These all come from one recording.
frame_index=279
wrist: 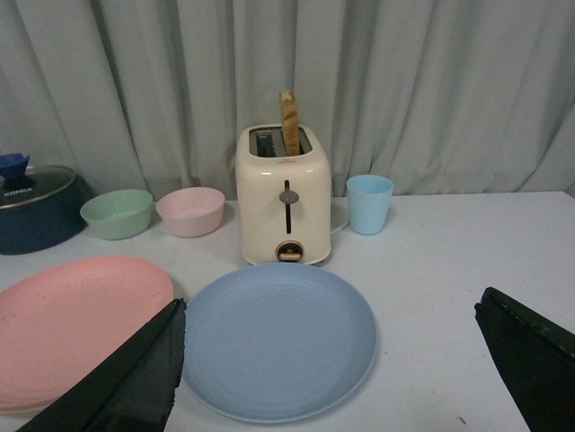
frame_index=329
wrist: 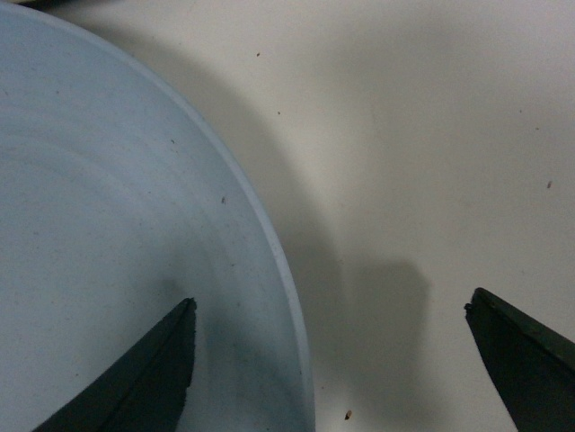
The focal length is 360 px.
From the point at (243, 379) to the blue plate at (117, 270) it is 2 inches.
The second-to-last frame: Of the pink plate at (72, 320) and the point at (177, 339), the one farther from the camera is the pink plate at (72, 320).
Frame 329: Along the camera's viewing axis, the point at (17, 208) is 4 inches out.
